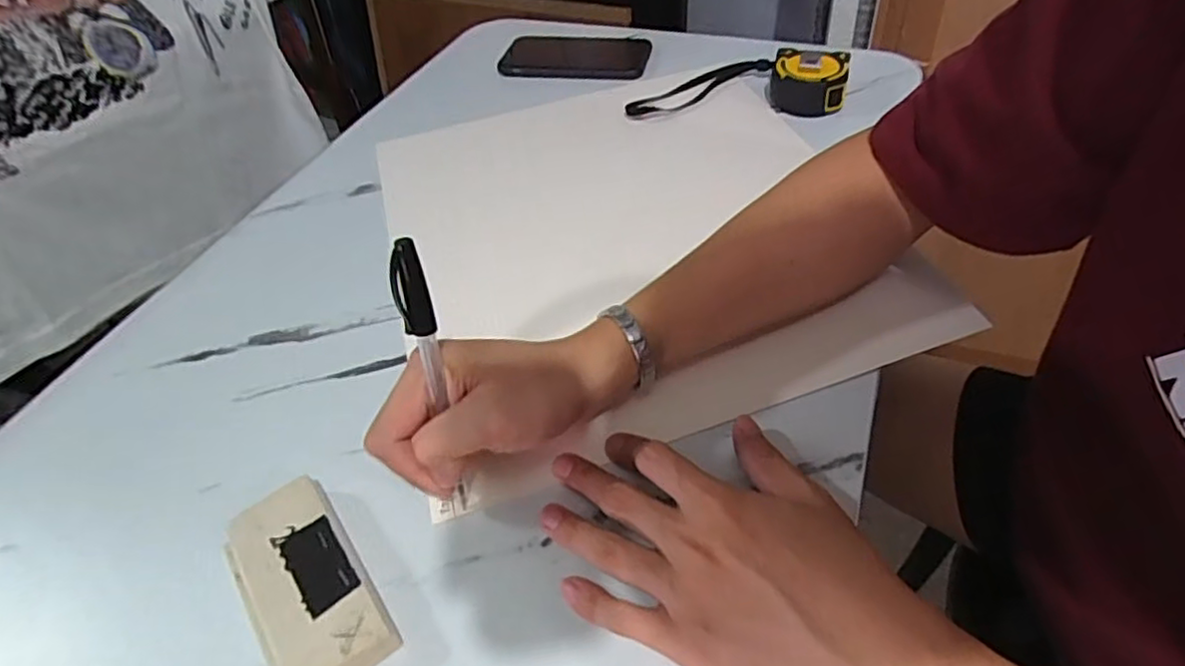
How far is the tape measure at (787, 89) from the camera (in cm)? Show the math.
Opposite edges: (625, 104), (842, 103)
Physical size ≈ 19.9 cm
Size in the image = sqrt((842 - 625)^2 + (104 - 103)^2) = 217 px
Focal length ≈ 650 px
Depth = focal length * physical size / size in the image = 650 * 19.9 / 217 = 59.6 cm
